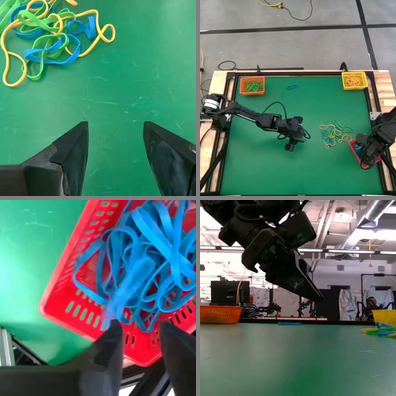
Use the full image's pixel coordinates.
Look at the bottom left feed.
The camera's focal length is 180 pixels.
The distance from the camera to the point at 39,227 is 0.175 m.
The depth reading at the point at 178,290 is 0.146 m.
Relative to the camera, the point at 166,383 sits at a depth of 0.159 m.
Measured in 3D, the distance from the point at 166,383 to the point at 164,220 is 0.143 m.
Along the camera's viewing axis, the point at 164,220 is 0.122 m out.
